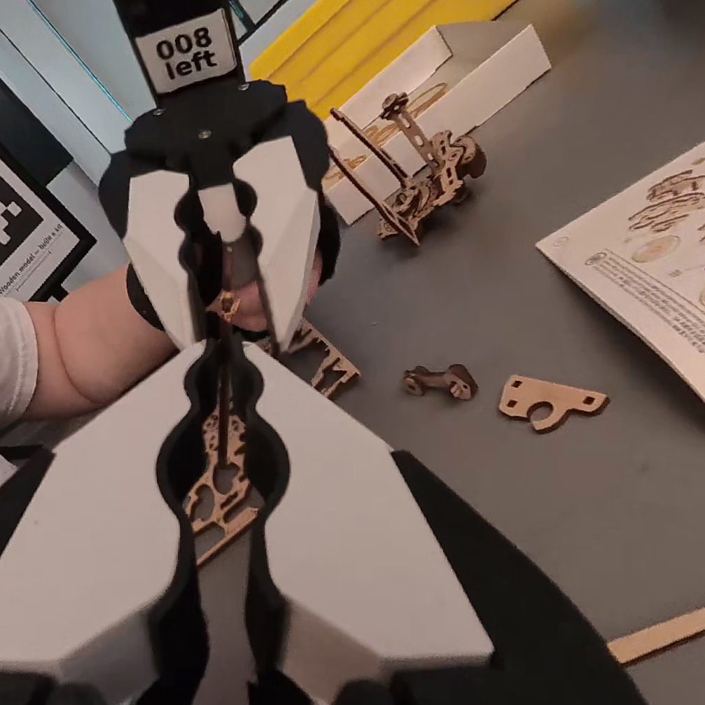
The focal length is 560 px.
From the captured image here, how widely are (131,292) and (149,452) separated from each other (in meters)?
0.281

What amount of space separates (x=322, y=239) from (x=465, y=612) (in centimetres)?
20.0

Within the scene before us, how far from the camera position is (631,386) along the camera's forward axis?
0.716 ft

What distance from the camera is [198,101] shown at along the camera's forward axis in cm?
25.4

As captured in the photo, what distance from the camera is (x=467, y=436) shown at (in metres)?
0.239

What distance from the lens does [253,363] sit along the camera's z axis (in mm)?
118

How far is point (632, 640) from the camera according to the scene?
0.157 metres

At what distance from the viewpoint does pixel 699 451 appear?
0.189m

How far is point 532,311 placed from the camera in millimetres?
273

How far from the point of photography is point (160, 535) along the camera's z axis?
74mm

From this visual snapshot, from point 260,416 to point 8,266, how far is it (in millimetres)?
973

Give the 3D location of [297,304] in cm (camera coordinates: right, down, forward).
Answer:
(-1.9, -1.4, 17.5)

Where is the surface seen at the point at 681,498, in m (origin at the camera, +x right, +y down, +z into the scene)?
(0.089, 0.042, 0.182)

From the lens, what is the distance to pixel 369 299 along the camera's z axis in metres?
0.359

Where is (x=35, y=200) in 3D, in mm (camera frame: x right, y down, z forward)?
(-571, -274, 931)
